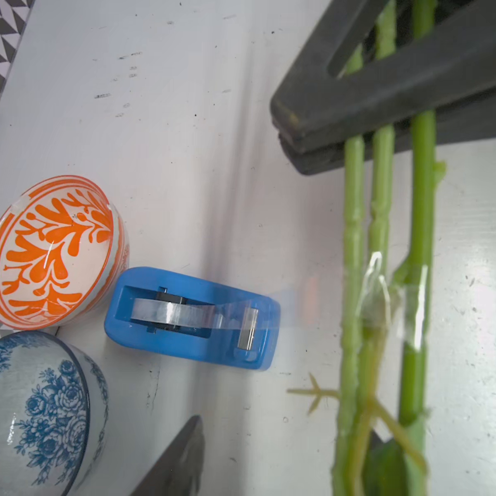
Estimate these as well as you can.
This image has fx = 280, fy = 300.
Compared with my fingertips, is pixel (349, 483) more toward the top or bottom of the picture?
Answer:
Bottom
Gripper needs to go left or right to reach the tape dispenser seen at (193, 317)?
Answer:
Left
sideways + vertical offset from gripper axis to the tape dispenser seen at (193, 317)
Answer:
Left 5.0 centimetres / down 2.7 centimetres
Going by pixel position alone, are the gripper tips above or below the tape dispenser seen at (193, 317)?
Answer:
Below
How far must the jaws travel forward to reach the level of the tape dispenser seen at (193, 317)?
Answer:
Roughly 9.2 centimetres
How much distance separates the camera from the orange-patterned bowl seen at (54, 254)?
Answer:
Roughly 24.6 centimetres
